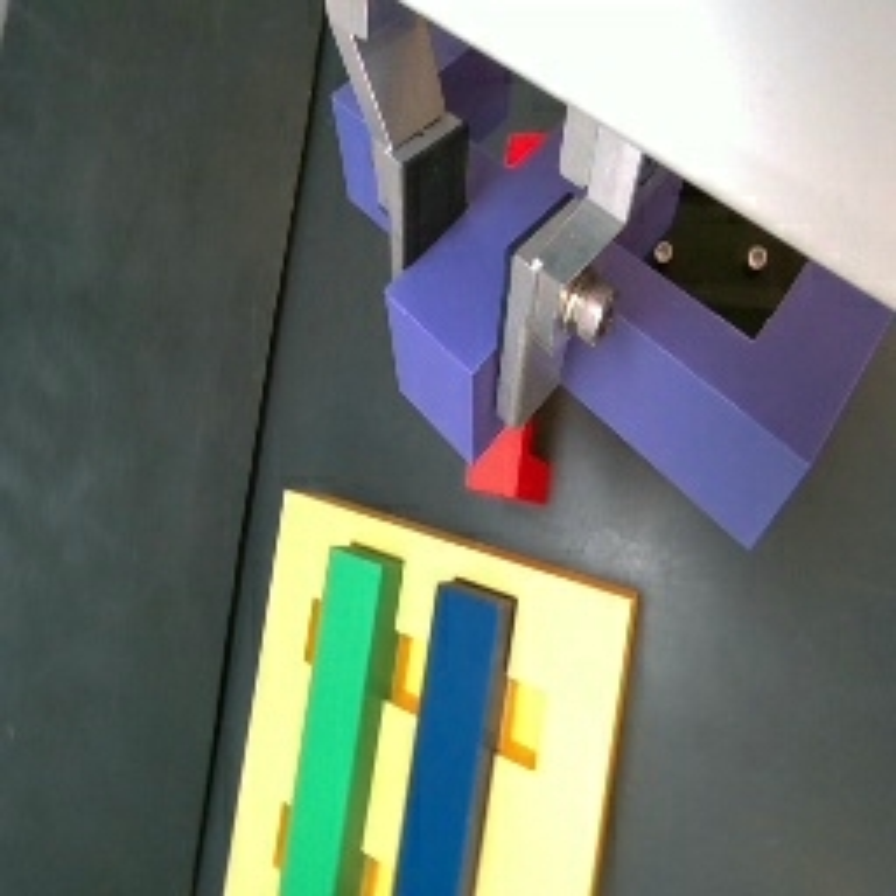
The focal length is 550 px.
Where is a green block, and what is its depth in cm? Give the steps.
Pixel: (355, 631)
Opposite edges: (304, 718), (377, 729)
Span in pixels = sqrt((377 - 304)^2 + (729 - 718)^2) = 74 px
Physical span ≈ 4.3 cm
Depth = focal length * physical span / span in pixels = 550 * 4.3 / 74 = 32.0 cm
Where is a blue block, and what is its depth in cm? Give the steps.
Pixel: (456, 743)
Opposite edges: (419, 737), (495, 748)
Span in pixels = sqrt((495 - 419)^2 + (748 - 737)^2) = 77 px
Physical span ≈ 4.2 cm
Depth = focal length * physical span / span in pixels = 550 * 4.2 / 77 = 30.0 cm
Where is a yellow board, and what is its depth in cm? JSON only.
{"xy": [547, 799], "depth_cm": 29.2}
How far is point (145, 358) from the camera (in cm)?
41.7
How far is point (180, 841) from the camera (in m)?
0.439
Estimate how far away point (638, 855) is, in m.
0.320
